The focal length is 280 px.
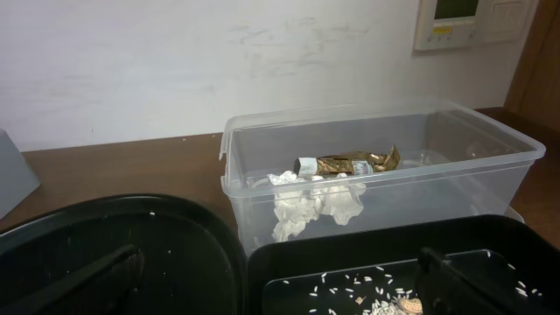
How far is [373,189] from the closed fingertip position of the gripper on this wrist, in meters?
0.188

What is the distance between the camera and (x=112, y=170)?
1.695ft

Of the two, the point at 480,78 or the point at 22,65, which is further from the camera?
the point at 480,78

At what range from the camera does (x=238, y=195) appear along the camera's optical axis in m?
0.246

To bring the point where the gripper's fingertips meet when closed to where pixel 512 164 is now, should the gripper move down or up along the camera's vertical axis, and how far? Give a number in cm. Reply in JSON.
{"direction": "up", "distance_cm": 2.8}

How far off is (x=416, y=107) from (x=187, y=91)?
42.9 cm

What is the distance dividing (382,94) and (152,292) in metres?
0.563

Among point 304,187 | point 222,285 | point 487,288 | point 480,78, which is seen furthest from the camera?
point 480,78

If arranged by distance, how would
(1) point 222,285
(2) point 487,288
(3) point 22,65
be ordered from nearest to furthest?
1. (2) point 487,288
2. (1) point 222,285
3. (3) point 22,65

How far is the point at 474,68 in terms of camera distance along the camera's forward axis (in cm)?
61.2

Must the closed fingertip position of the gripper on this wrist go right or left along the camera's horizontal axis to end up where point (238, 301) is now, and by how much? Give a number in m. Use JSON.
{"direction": "left", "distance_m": 0.036}

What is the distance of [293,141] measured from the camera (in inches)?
16.66

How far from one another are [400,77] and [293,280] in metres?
0.502

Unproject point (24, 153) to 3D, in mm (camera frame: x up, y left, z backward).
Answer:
(7, 547, -610)

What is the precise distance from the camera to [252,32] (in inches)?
21.29

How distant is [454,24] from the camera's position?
0.560 m

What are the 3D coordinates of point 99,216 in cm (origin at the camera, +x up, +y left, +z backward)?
(-8.3, 24.6, -39.0)

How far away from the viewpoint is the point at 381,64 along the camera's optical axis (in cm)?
59.0

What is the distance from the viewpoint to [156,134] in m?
0.620

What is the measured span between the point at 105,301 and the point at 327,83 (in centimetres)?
57.8

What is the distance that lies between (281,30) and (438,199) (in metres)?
0.417

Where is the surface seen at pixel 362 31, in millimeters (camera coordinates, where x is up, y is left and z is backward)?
(246, -168, -557)

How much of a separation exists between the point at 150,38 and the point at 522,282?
0.639 meters

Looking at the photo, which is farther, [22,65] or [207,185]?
[22,65]

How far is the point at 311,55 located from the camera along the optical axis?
570mm

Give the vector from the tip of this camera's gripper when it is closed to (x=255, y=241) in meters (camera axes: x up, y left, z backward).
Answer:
(-0.051, 0.022, -0.191)

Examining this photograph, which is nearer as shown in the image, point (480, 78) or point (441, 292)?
point (441, 292)
